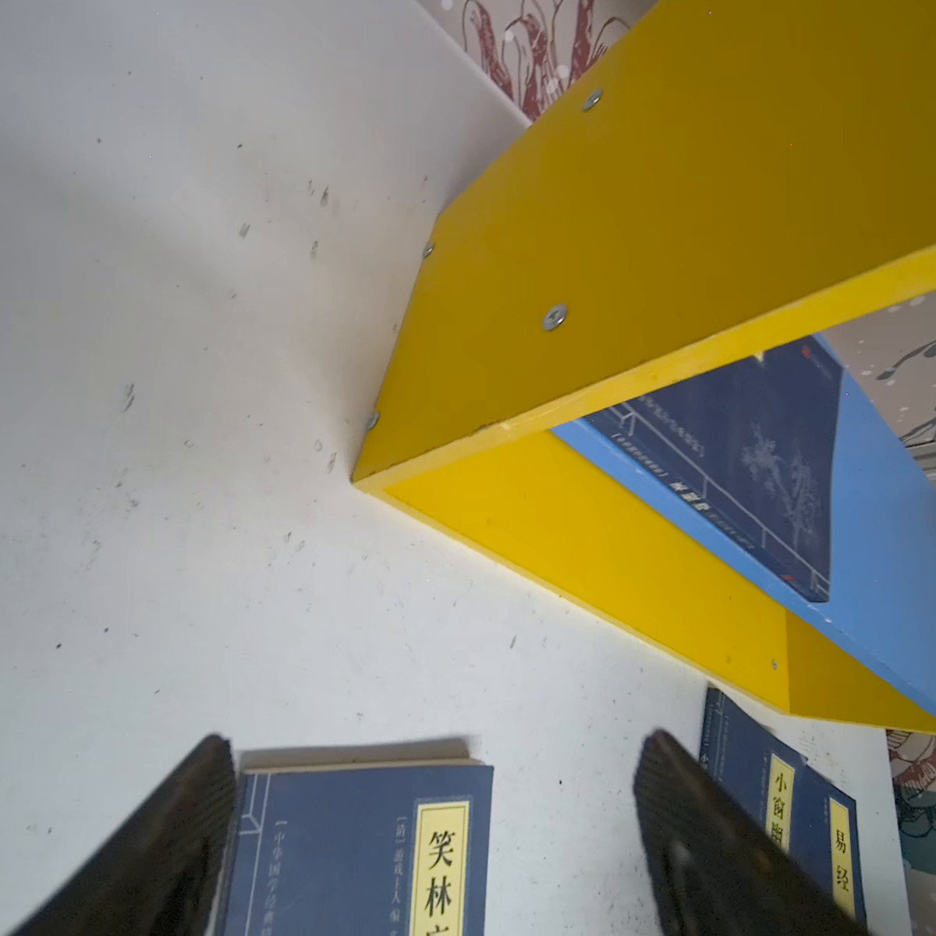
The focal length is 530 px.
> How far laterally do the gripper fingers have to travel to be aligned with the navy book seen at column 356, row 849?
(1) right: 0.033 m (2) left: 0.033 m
2
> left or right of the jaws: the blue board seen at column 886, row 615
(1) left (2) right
2
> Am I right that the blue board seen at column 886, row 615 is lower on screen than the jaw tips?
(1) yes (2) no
2
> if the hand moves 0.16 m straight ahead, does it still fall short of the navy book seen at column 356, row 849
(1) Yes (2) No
2
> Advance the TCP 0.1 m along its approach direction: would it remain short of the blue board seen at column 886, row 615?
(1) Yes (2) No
1
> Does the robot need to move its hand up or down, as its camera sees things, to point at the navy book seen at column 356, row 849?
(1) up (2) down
2
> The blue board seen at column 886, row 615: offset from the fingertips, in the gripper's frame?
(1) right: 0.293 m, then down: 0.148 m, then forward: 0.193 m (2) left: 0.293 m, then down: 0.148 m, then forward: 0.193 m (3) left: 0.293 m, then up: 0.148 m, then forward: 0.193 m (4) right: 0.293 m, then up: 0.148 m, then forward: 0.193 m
1
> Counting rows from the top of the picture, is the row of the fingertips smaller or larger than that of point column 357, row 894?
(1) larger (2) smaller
2
